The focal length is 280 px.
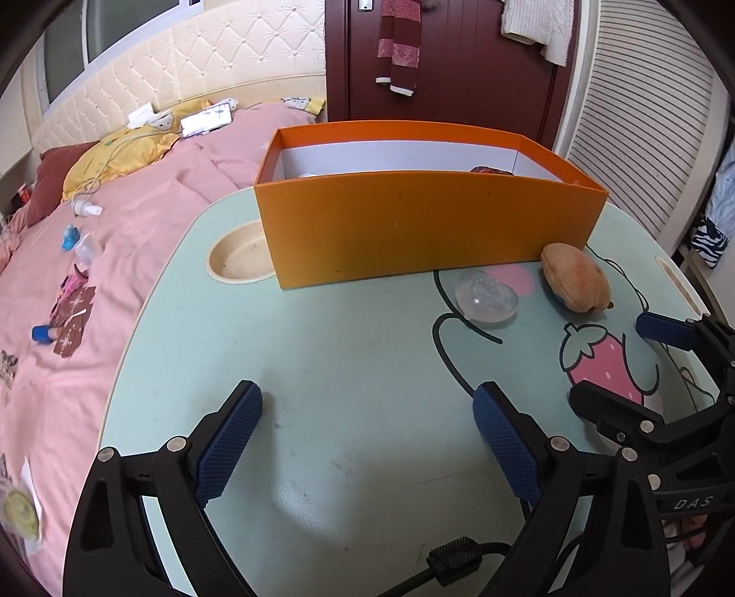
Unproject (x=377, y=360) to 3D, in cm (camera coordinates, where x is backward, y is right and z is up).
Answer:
(-13.0, 0.6, -2.4)

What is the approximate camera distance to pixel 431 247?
0.513 ft

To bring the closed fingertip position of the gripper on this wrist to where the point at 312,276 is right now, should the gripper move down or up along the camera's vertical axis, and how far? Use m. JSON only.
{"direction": "up", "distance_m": 0.053}

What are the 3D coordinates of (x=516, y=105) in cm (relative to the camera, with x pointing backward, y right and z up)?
(-65.1, 49.4, 66.5)

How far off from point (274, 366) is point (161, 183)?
0.51 meters

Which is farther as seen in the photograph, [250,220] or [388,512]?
[250,220]

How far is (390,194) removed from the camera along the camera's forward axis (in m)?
0.13

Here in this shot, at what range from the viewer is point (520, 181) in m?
0.13

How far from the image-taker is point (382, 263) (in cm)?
16.0

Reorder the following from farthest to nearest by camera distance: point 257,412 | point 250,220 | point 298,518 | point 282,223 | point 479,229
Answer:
point 250,220
point 479,229
point 282,223
point 257,412
point 298,518

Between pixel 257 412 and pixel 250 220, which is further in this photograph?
pixel 250 220

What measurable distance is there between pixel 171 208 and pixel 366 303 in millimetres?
366

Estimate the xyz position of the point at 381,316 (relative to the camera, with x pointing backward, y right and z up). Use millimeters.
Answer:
(-148, 8, -4)

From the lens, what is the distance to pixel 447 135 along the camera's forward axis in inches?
8.55

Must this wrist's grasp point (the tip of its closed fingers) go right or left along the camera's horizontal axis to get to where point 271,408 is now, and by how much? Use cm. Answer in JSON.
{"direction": "left", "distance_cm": 4.1}

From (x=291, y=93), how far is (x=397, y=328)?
902 millimetres

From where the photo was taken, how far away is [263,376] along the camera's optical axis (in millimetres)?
125

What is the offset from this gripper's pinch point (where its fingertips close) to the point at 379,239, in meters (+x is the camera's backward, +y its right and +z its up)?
(-0.016, 0.007, 0.071)

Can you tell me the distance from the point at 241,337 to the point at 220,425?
0.07 metres

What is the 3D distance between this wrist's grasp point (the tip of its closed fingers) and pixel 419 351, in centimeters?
3.0

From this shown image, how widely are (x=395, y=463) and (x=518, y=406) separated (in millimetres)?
62

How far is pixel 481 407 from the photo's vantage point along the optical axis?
0.334ft

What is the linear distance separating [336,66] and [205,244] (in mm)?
780

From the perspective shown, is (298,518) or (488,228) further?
(488,228)

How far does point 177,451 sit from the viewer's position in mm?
61

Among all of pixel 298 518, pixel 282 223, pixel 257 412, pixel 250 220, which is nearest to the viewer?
pixel 298 518

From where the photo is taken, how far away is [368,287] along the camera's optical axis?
16.2 centimetres
